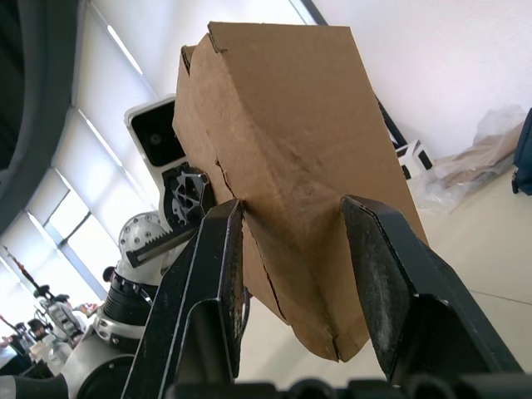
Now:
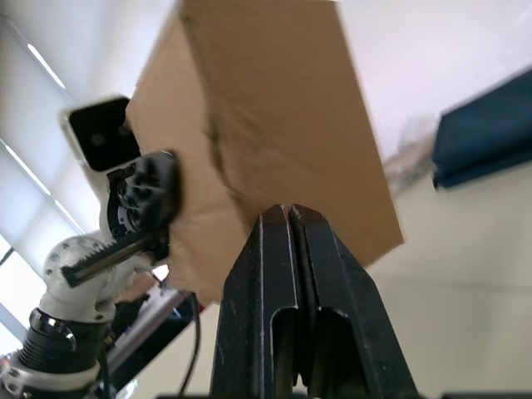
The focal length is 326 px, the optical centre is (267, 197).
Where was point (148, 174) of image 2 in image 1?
moved
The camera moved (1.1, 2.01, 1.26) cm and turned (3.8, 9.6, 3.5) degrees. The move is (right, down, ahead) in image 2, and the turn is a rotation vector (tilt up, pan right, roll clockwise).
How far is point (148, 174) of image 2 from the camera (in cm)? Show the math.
In image 1: it moved, so can't triangulate
Depth by eye ≈ 14.7 cm
